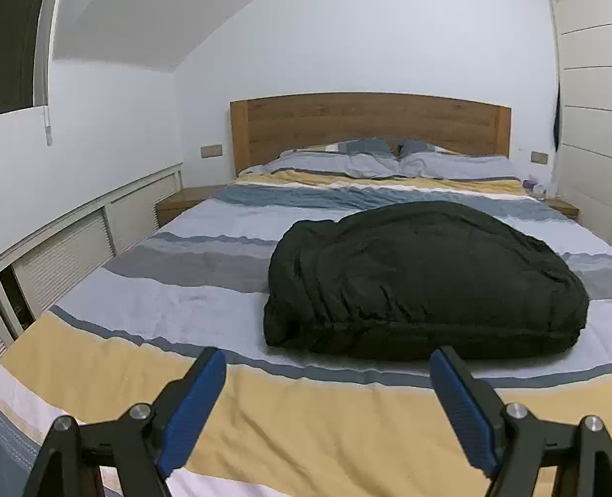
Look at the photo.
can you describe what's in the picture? a puffy dark bundle of fabric lies on a bed with striped bedding and a wooden headboard, with two gripper fingers reaching in from the bottom of the view.
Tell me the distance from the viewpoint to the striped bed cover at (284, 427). Around 32 centimeters.
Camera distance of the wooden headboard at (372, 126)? Roughly 174 centimeters.
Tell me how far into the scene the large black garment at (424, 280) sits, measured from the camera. Somewhere near 41 centimeters.
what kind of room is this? a bedroom
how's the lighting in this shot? fairly even indoor light
